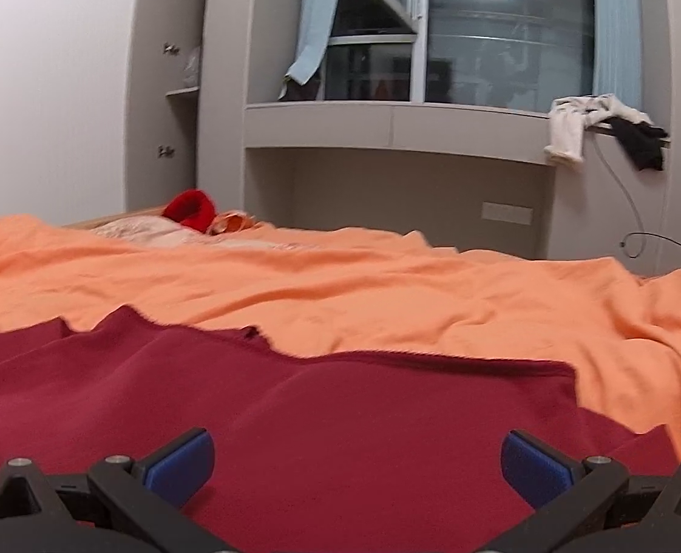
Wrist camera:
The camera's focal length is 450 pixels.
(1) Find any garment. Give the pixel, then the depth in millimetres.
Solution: (x=244, y=406), 264 millimeters
